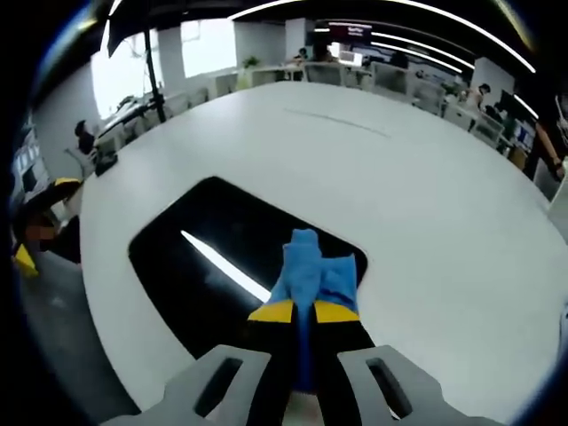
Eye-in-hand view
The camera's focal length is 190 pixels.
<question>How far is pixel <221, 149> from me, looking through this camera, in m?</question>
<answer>0.308 m</answer>
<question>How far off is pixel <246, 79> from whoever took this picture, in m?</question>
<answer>2.961 m</answer>
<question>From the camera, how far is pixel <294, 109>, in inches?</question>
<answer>18.3 in</answer>
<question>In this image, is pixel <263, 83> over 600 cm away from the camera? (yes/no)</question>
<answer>no</answer>
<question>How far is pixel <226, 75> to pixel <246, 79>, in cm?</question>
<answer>102.9 cm</answer>
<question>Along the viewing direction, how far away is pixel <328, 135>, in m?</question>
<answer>0.337 m</answer>
